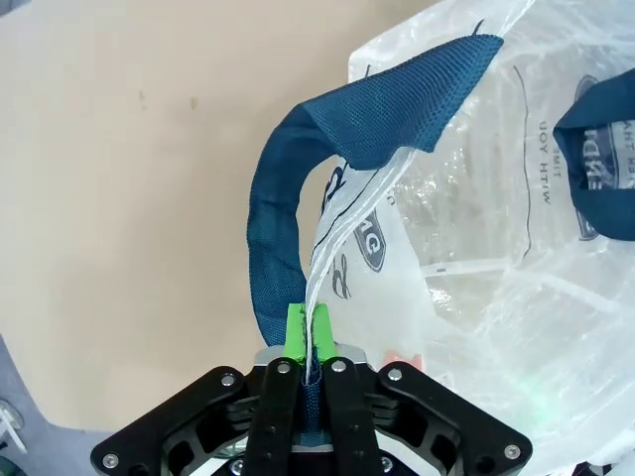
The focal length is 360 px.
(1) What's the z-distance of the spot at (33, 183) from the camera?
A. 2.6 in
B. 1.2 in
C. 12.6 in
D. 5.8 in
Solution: C
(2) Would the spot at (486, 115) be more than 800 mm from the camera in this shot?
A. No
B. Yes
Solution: A
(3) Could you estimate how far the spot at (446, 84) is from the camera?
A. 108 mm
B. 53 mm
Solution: A
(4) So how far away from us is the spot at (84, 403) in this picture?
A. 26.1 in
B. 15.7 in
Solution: B
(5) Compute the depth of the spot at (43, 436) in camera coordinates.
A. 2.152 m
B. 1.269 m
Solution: B
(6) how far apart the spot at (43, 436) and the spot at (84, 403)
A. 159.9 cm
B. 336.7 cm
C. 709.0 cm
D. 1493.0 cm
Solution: A
